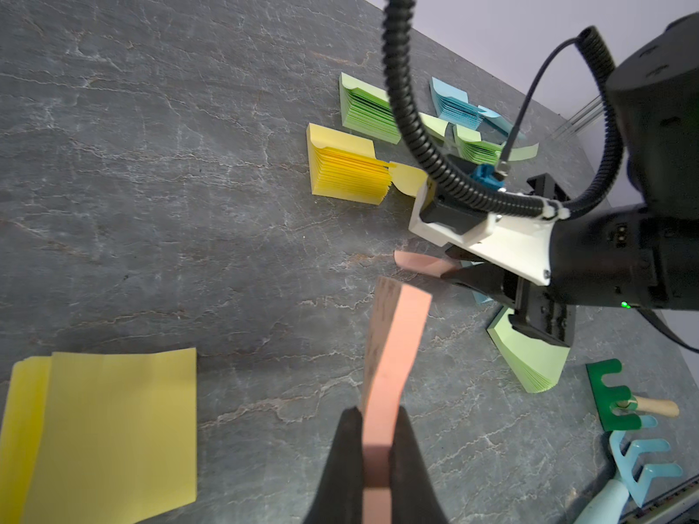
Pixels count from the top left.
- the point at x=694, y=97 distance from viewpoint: 8.9 centimeters
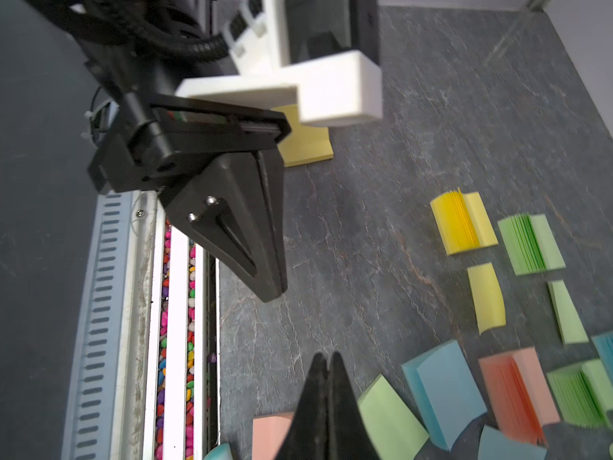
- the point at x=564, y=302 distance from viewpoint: 34.3 centimeters
